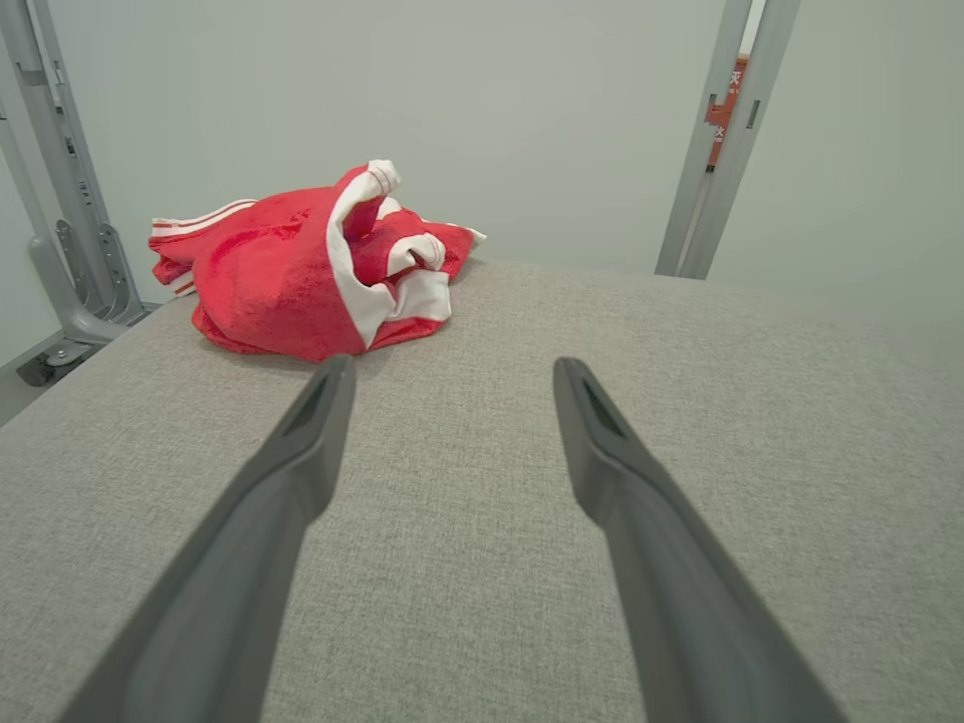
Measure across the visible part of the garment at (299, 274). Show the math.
Real size: about 22.1 cm
Edge pixels: (199, 302), (470, 229)
Size in pixels = sqrt((470 - 199)^2 + (302 - 229)^2) = 281 px
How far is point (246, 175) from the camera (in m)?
0.802
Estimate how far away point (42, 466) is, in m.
0.251
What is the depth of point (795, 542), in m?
0.212
